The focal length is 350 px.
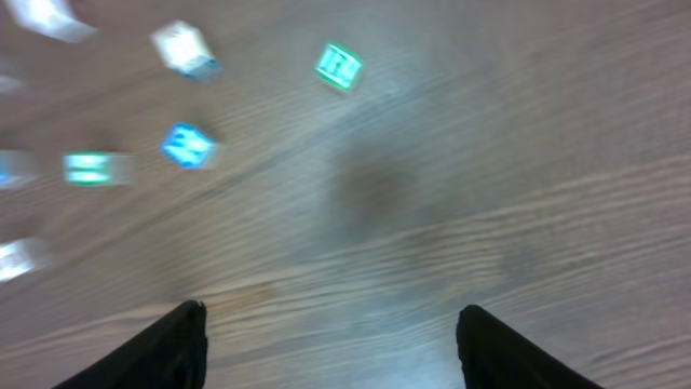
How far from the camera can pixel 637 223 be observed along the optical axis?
1.012ft

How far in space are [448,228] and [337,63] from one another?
17.6 centimetres

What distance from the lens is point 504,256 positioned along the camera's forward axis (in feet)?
1.055

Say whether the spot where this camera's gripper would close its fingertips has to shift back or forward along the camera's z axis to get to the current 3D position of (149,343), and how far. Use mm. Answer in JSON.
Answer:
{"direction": "back", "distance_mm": 26}

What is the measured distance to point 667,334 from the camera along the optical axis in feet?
1.040

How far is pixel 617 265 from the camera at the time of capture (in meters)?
0.314

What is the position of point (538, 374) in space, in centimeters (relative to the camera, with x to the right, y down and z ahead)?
(3.5, 3.3, 6.3)

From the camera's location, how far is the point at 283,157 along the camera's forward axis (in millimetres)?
327

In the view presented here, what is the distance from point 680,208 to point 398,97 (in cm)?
26.5

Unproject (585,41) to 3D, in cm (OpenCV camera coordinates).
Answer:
(20.8, -12.9, 29.6)

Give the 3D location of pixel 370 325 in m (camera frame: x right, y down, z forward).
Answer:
(0.028, 0.129, 0.339)

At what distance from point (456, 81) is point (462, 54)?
0.024 meters

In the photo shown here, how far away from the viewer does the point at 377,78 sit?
312mm

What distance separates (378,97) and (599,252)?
244 millimetres

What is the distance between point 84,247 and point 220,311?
15.4cm

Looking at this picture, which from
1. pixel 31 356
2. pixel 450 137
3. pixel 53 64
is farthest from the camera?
pixel 31 356

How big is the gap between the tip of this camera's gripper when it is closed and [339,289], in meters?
0.249

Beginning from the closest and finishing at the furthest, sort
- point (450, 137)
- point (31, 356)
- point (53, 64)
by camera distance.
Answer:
1. point (450, 137)
2. point (53, 64)
3. point (31, 356)

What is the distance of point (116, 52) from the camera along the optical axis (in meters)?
0.327

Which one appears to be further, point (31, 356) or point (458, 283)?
point (31, 356)

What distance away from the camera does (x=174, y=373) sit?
0.224 ft

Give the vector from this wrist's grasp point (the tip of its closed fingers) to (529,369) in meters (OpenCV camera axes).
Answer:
(0.035, -0.002, -0.030)

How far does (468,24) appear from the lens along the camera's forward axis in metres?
0.301

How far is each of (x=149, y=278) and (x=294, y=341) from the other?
0.159 metres

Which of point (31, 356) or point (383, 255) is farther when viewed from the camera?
point (31, 356)

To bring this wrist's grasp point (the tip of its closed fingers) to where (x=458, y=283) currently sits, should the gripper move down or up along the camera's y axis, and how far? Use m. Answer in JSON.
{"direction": "down", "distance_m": 0.050}

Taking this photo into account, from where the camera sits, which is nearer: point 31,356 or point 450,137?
point 450,137
